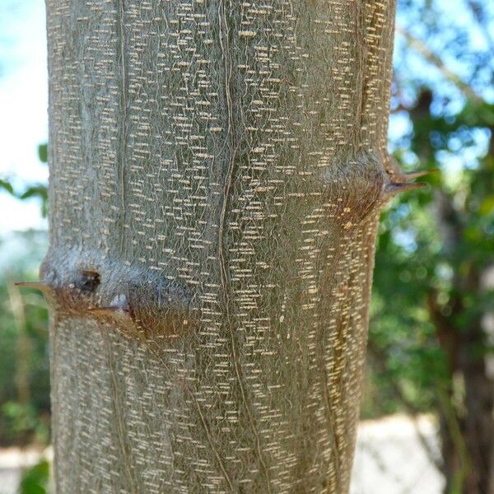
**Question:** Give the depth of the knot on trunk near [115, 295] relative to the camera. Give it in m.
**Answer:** 0.265 m

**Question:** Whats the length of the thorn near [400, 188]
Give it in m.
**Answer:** 0.013 m

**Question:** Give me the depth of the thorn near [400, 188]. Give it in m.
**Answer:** 0.286 m

